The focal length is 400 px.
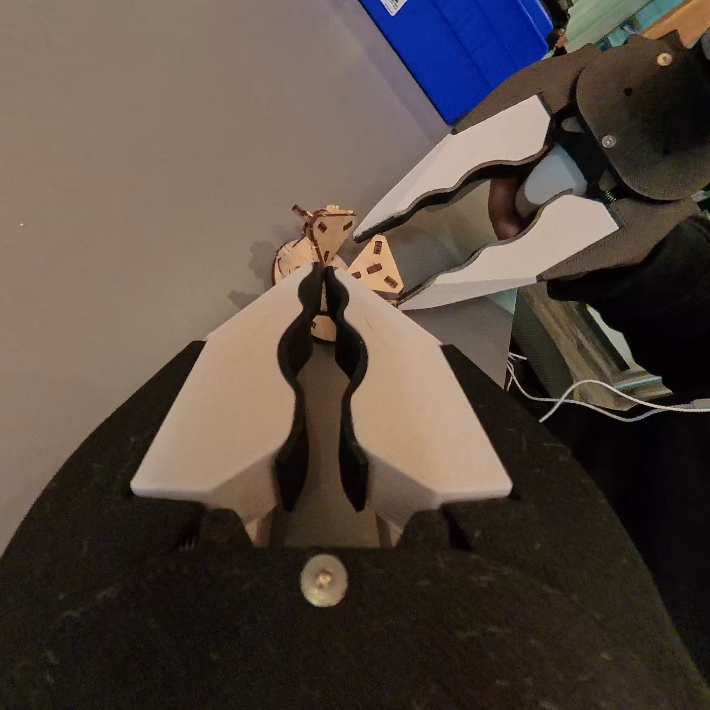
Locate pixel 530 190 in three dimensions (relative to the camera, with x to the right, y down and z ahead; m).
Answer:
(0.089, -0.087, 0.204)

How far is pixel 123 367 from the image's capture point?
0.122 metres

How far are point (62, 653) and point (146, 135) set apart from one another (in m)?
0.169

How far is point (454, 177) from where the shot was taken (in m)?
0.174

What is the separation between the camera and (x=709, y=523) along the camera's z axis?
23.1 cm

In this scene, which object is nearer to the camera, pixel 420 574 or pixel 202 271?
pixel 420 574

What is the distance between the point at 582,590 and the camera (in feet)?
0.195

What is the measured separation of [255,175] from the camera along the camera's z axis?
0.185 metres

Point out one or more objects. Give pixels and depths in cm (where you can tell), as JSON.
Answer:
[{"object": "white cable", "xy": [627, 402]}, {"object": "plain grey table", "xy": [71, 49], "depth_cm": 13.5}]

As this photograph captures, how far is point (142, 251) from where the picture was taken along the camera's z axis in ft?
0.445

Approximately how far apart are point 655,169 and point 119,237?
0.215m

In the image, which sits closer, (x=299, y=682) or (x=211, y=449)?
(x=299, y=682)

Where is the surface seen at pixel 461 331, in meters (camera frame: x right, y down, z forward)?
(0.070, -0.019, 0.278)

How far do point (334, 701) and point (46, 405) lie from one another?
10.5cm

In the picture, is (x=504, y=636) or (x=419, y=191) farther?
(x=419, y=191)

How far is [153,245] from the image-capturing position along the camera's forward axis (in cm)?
13.9

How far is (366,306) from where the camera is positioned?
110 millimetres
